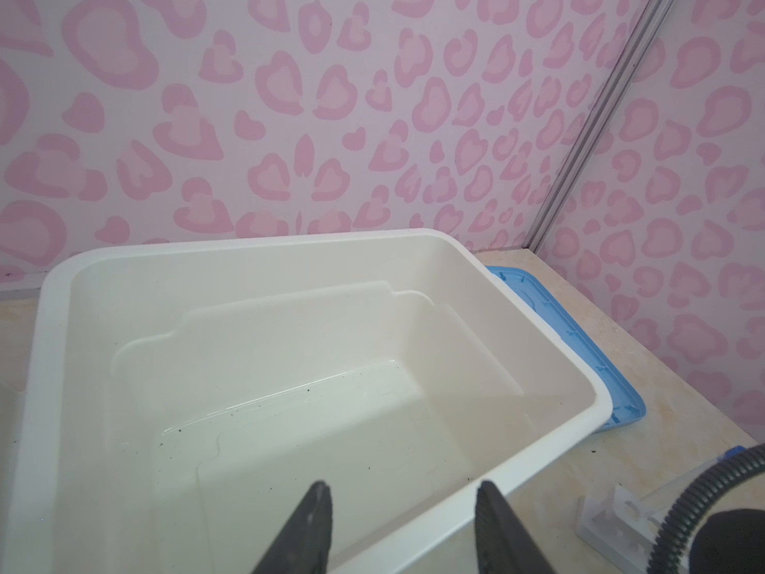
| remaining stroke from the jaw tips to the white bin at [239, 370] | 0.209m |
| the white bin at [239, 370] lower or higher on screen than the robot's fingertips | Higher |
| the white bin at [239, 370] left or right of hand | Left |
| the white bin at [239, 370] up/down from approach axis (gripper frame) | Down by 0.115m |
